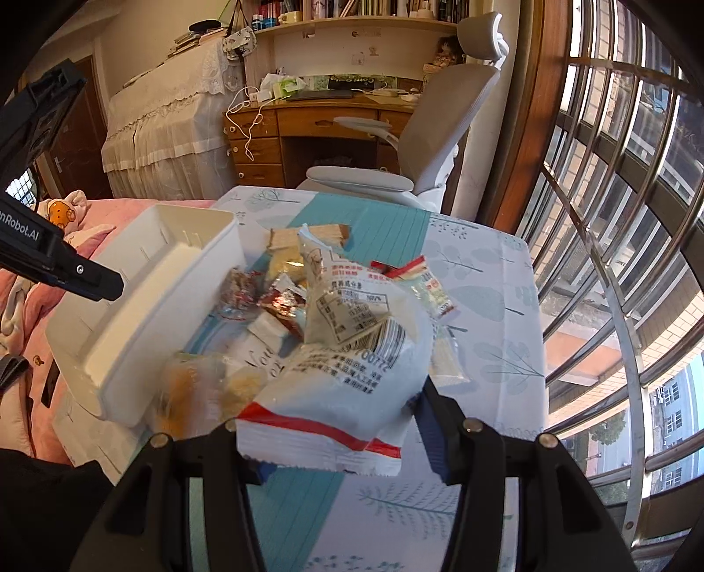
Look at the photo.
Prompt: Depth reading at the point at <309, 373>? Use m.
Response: 0.080

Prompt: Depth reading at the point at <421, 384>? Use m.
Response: 0.099

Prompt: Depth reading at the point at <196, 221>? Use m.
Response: 0.366

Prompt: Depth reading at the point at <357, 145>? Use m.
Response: 1.529

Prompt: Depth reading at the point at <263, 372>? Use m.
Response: 0.269

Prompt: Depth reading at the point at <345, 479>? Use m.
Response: 0.215

